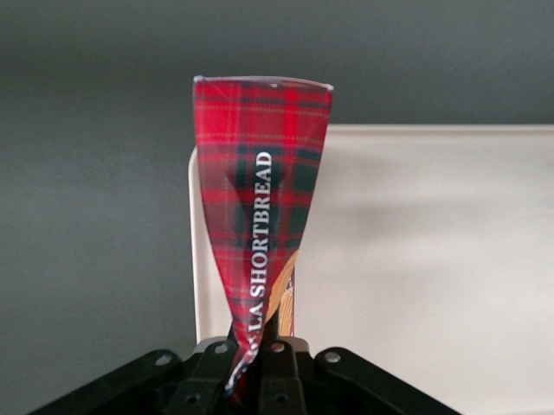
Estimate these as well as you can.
Estimate the real-world distance between the spot at (110, 269) and the spot at (181, 260). I need it in mm. Roughly is fine. Leave out the unit.
=> 53
Judging from the image, how far is the spot at (135, 209) from the spot at (190, 282) (mm)? Roughly is fine. Leave out the unit.
=> 70
At which pixel can you see any box, and how far away, in mm?
=> (260, 216), 103mm
